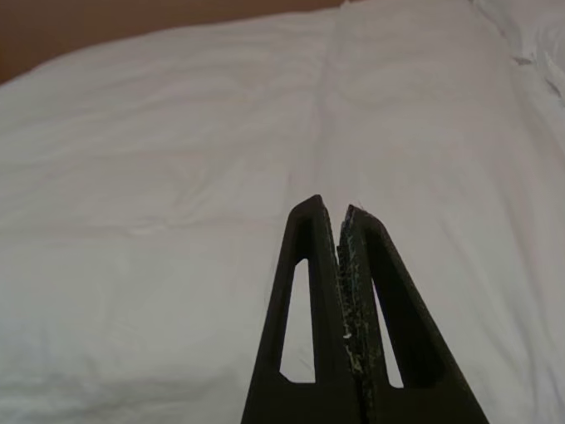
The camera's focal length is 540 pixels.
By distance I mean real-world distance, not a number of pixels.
[INFO] the spot at column 473, row 343–the spot at column 210, row 250 distance: 35.7 cm
[INFO] the spot at column 210, row 250 depth from viewpoint: 69.3 cm
[INFO] the spot at column 51, row 210 distance to camera: 86.0 cm
[INFO] closest between the spot at column 253, row 177 and the spot at column 239, row 338: the spot at column 239, row 338
[INFO] the spot at column 35, row 108 depth value: 138.3 cm
[INFO] the spot at column 51, row 210 / the spot at column 253, row 177 distance: 32.6 cm
